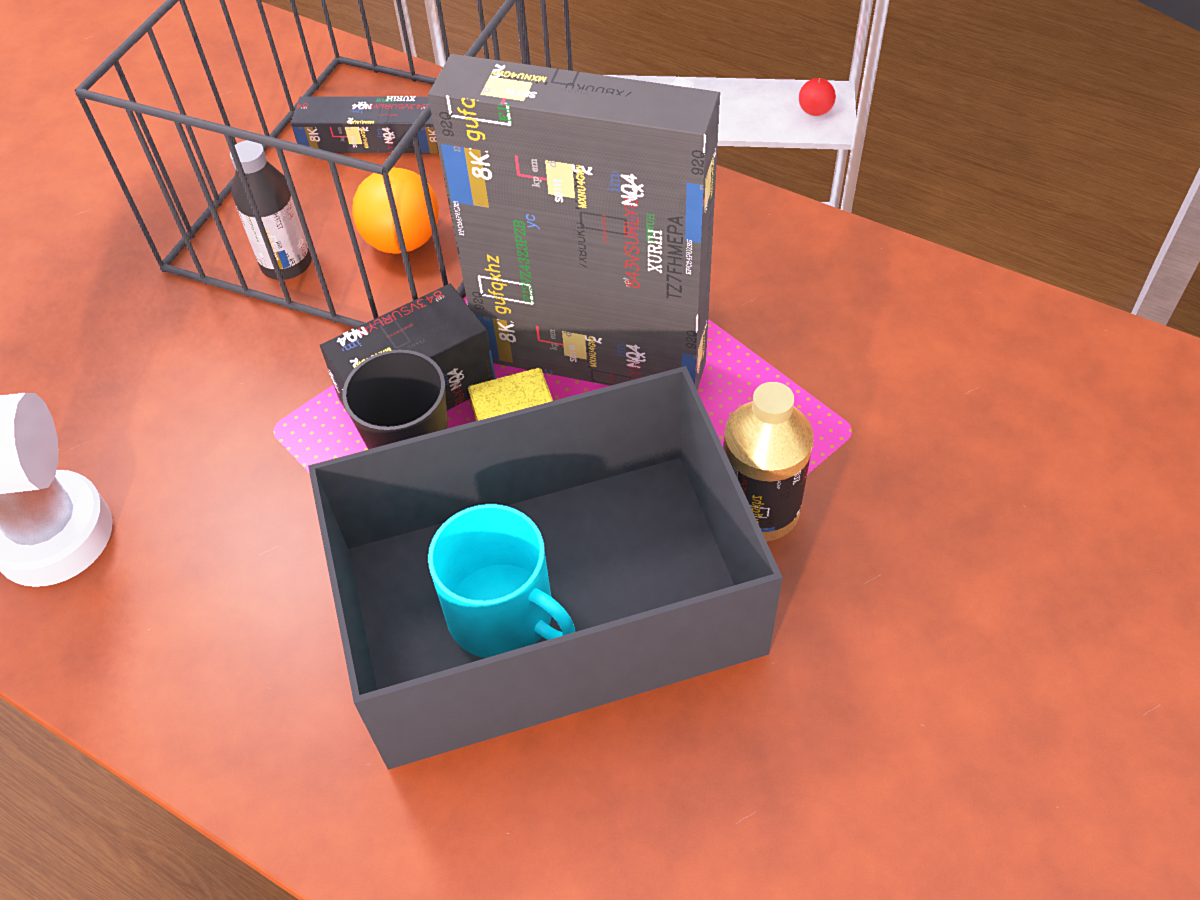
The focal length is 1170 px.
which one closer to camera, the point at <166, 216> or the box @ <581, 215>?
The box @ <581, 215>
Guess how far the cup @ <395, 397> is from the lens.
0.984 m
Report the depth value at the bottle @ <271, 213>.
1.094 m
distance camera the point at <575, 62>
2.863 m
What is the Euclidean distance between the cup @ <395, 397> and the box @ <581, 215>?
0.224 m
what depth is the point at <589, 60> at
2.865 m
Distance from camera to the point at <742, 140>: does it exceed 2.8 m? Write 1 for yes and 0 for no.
0
